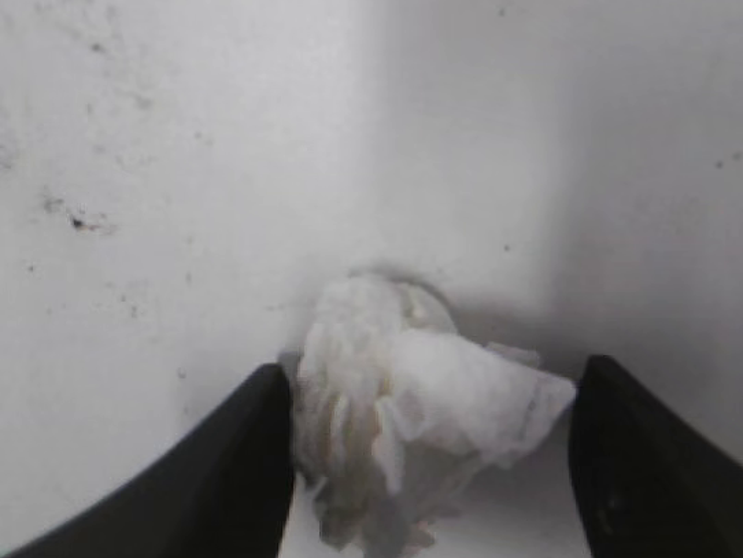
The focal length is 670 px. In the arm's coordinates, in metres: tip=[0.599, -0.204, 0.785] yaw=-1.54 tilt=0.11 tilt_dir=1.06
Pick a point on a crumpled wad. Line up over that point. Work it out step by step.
Crumpled wad: at (405, 411)
Where the gripper would land: (435, 417)
Error right in the picture ≈ -0.004 m
Error up in the picture ≈ 0.008 m
Picture right, in the arm's axes = (cos(yaw), sin(yaw)) = (cos(-1.54), sin(-1.54)) = (0.031, -1.000)
Picture up, in the arm's axes = (-sin(yaw), cos(yaw)) = (1.000, 0.031)
Move = error right · picture right + error up · picture up = -0.004 · (0.031, -1.000) + 0.008 · (1.000, 0.031) = (0.008, 0.004) m
Goal = tip + move = (0.599, -0.204) + (0.008, 0.004) = (0.607, -0.200) m
Distance to move = √(0.008² + 0.004²) = 0.009 m
Lined up to begin with (within 0.02 m)? 0.009 < 0.02, so yes
